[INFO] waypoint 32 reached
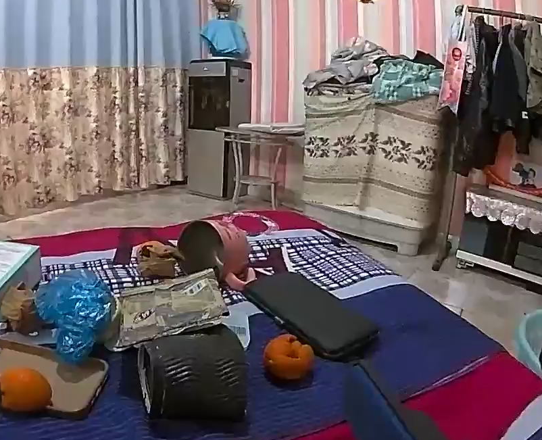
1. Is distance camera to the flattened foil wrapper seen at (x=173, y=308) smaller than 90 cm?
Yes.
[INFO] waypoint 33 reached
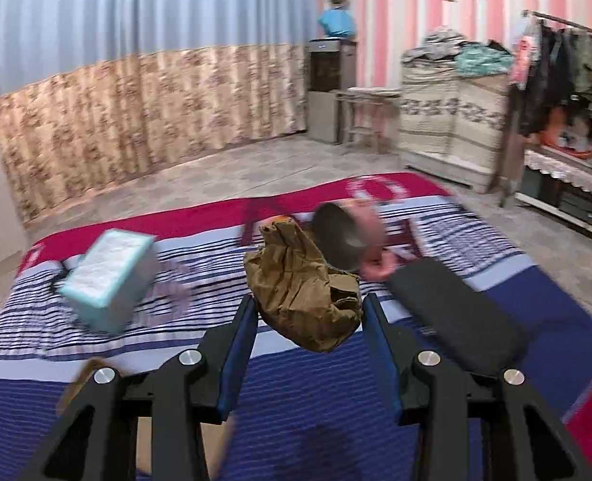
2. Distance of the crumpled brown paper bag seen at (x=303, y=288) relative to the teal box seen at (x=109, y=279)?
Approximately 22.6 cm.
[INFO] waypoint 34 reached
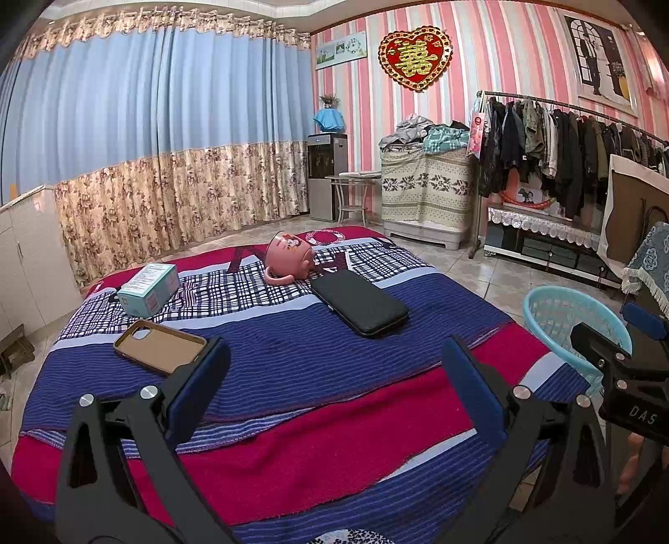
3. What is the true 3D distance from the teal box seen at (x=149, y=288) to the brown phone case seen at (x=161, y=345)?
Approximately 10.6 cm.
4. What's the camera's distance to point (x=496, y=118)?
Approximately 136.4 cm.
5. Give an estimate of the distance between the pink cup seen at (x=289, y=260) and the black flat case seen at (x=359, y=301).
Approximately 14.3 cm.
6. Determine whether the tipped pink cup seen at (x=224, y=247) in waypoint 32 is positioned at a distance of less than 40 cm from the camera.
No.
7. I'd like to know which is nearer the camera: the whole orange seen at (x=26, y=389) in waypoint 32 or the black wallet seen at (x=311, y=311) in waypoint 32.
The whole orange.
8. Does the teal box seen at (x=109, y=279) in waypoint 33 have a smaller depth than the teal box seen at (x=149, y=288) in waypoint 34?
Yes.
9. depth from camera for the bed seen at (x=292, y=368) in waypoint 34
Approximately 26.2 cm.
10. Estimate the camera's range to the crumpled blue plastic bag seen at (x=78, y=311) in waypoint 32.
Approximately 33.1 cm.
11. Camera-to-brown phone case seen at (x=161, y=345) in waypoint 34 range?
Approximately 28.4 cm.
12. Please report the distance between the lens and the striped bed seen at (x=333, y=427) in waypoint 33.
Approximately 18.0 cm.
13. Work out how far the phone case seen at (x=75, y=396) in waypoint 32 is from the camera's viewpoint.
Approximately 28.6 cm.
